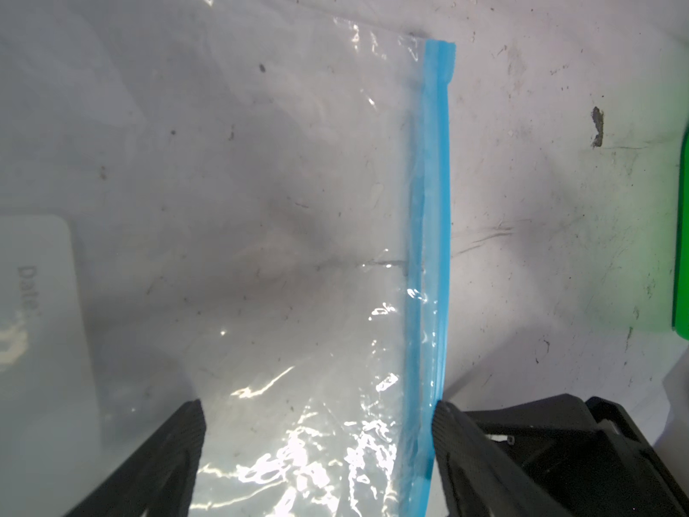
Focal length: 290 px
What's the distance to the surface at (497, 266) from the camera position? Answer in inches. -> 7.5 inches.
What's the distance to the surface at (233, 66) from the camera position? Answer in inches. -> 3.5 inches.
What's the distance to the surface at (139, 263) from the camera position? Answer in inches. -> 3.3 inches.
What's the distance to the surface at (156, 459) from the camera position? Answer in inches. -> 2.7 inches.
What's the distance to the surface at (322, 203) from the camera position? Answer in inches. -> 4.5 inches.
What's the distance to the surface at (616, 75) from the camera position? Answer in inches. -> 9.7 inches.
